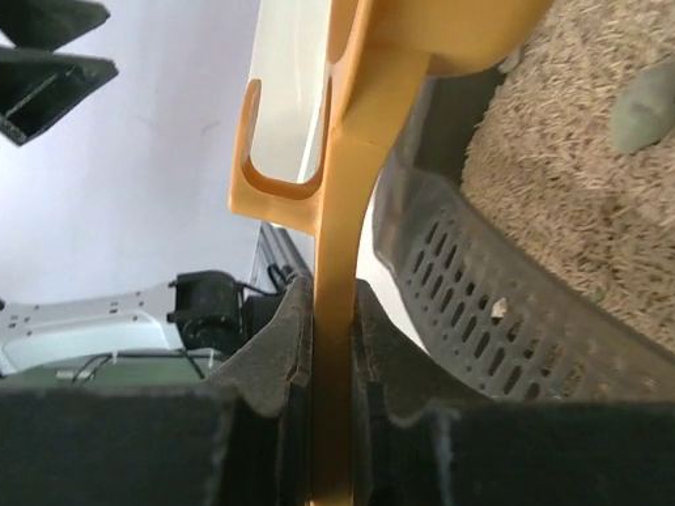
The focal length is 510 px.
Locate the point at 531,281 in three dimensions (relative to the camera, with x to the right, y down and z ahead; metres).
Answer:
(0.069, 0.010, 0.181)

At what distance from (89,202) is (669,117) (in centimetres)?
82.3

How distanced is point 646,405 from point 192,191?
2.857 feet

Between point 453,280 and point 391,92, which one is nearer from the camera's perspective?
point 391,92

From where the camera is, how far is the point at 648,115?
0.179 metres

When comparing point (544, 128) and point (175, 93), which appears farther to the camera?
point (175, 93)

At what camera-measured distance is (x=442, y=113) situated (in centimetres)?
26.6

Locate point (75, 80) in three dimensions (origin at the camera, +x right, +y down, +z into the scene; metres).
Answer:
(-0.184, -0.121, 0.351)

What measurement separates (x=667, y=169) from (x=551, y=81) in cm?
7.4

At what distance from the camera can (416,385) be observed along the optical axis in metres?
0.084

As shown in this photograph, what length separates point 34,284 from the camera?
849 millimetres

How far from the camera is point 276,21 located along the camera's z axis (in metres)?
0.616

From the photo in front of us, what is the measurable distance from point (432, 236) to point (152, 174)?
2.263ft

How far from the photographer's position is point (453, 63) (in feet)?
0.286

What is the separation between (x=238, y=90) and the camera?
808 millimetres

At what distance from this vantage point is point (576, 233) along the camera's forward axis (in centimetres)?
21.1

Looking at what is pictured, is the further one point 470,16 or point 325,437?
point 325,437

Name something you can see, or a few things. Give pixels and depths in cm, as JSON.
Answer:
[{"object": "handle", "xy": [332, 348], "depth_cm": 11.1}]
